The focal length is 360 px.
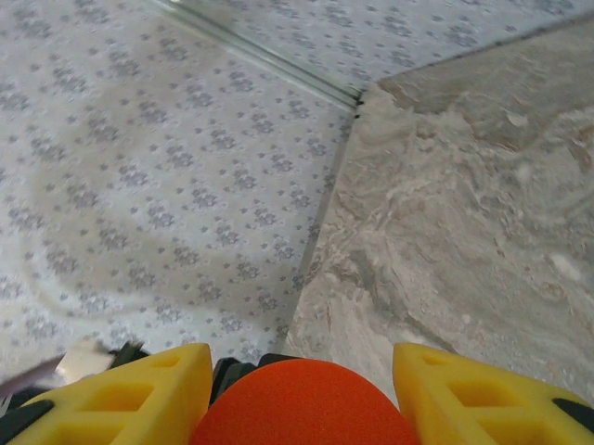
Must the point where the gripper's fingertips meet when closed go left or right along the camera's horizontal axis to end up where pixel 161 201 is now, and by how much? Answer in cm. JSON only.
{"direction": "left", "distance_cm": 25.1}

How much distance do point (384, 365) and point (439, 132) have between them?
0.335 meters

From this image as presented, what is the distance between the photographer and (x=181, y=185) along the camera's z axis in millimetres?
672

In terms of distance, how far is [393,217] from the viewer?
55.2 centimetres

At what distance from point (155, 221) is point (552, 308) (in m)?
0.600

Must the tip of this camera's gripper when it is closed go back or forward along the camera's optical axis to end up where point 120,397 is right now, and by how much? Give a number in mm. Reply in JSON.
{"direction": "back", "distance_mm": 22}

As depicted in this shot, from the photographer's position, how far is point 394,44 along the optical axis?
0.550 meters

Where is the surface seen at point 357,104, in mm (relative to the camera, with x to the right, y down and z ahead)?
(128, -255, 775)

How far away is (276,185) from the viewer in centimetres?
75.3

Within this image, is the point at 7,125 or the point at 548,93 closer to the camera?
the point at 548,93

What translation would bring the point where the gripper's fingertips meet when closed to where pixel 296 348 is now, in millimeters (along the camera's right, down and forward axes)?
(-4, 202, 593)

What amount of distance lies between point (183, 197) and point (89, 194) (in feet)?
0.505

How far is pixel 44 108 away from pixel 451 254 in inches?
25.23

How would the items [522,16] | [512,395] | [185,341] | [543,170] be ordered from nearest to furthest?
[512,395] → [543,170] → [522,16] → [185,341]

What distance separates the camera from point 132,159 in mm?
630

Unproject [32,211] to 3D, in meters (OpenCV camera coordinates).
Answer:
(-0.428, -0.018, 0.577)

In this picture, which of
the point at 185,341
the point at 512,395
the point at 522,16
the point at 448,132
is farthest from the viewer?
the point at 185,341

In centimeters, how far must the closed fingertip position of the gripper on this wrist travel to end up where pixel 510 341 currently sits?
34.6

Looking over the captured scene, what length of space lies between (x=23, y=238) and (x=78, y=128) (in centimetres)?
19.8

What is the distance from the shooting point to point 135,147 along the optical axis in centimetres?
62.9

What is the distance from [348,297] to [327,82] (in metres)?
0.439

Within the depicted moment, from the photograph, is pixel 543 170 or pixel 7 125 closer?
pixel 543 170

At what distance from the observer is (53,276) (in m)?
0.601

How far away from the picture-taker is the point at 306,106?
29.76 inches

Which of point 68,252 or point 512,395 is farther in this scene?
point 68,252

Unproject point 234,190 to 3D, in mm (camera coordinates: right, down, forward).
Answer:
(-126, -64, 716)

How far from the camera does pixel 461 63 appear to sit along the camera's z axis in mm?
513
